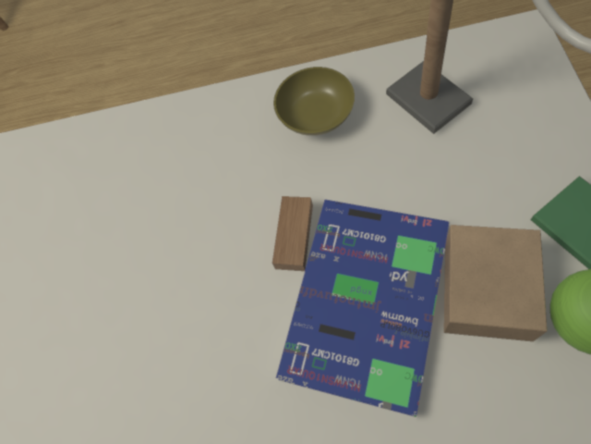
The distance of the spot at (521, 241) from the bowl at pixel (314, 101) is about 30.8 centimeters.
Between the bowl at pixel (314, 101) and the book at pixel (367, 306), the nearer to the camera turns out to be the book.
The image puts the block at pixel (293, 233) at a depth of 57.0 centimeters.
From the lens, the spot at (521, 241) is about 50.1 centimeters away.
The box at pixel (494, 283) lies at roughly 48.8 centimeters from the camera.
